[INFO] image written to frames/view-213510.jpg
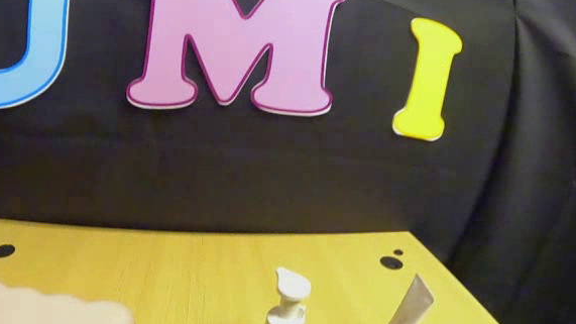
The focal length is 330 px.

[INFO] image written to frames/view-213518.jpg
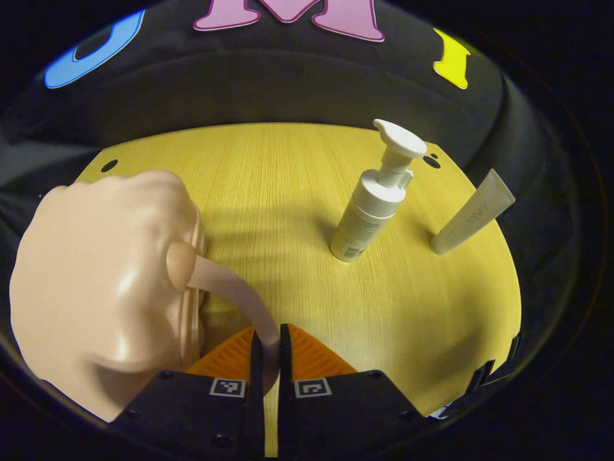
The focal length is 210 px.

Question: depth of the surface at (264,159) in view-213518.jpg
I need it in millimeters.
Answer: 376

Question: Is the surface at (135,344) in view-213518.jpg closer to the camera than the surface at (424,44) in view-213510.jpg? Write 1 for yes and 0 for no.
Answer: 1

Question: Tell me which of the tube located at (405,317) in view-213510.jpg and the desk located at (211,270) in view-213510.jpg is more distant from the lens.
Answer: desk

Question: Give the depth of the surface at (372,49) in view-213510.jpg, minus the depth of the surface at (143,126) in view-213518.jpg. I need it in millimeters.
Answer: 214

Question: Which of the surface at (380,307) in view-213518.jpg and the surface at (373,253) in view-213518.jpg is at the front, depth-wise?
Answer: surface at (380,307) in view-213518.jpg

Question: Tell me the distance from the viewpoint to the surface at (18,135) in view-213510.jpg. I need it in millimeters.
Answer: 455

